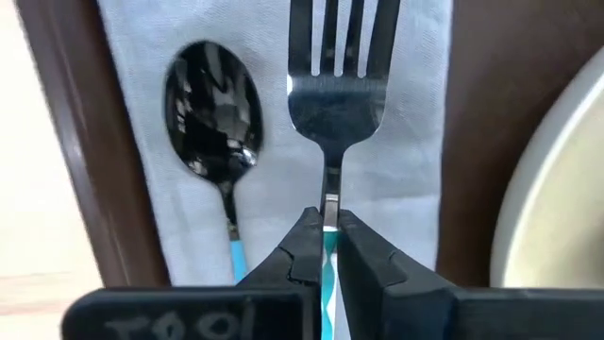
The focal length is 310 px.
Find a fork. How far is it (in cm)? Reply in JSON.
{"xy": [334, 100], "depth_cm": 9.7}
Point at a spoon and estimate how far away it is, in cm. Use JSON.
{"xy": [212, 102], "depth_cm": 10.6}
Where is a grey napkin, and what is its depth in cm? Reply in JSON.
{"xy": [391, 179], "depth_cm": 12.8}
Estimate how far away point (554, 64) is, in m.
0.127
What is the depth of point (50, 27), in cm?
9.7
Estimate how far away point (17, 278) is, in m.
0.140
